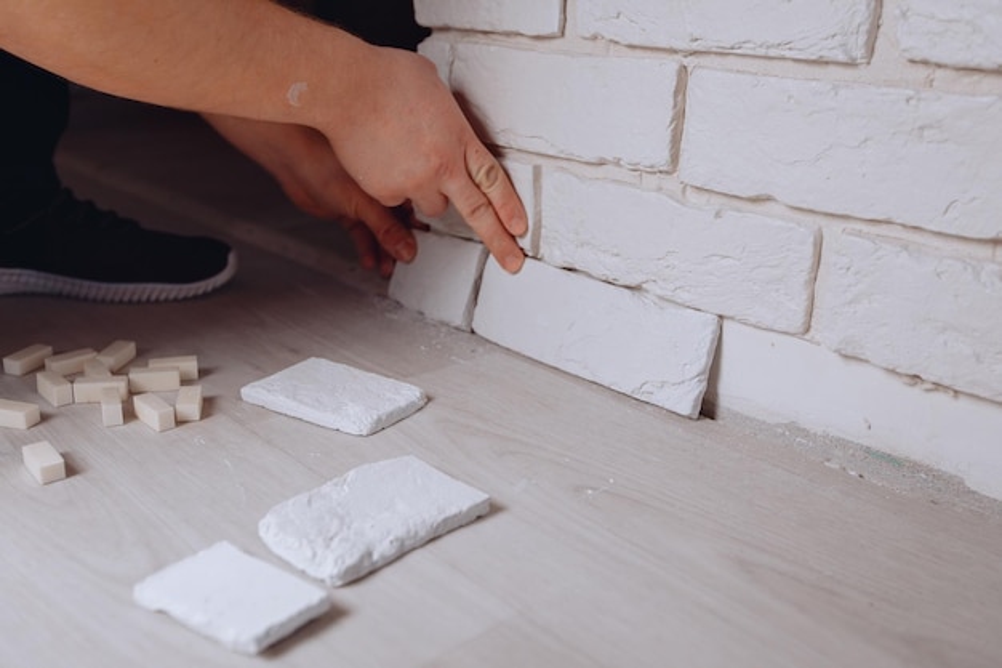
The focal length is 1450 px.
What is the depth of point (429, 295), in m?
1.133
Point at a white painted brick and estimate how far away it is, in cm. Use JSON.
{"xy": [682, 250], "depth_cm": 97.2}
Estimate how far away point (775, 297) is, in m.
0.936
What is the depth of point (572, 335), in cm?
103.5
